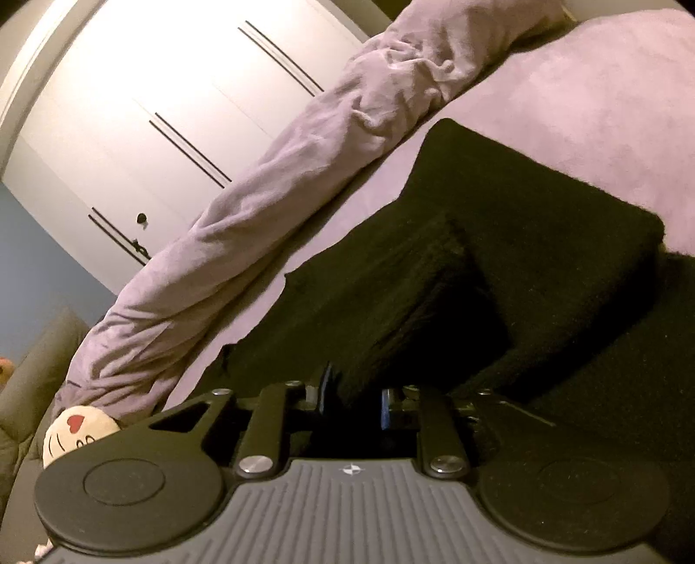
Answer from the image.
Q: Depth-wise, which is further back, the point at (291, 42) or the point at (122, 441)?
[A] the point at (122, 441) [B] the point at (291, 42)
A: B
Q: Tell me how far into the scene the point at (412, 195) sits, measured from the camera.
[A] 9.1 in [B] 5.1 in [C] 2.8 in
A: A
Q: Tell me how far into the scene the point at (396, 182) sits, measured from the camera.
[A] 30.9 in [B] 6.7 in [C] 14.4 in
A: C
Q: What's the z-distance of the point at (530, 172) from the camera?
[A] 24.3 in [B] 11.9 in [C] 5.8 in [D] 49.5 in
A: C
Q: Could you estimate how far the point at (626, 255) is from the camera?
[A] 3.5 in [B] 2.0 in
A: A
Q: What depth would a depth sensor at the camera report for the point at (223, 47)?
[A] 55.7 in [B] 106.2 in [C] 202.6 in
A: A
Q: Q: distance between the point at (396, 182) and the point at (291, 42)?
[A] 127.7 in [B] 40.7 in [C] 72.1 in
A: C
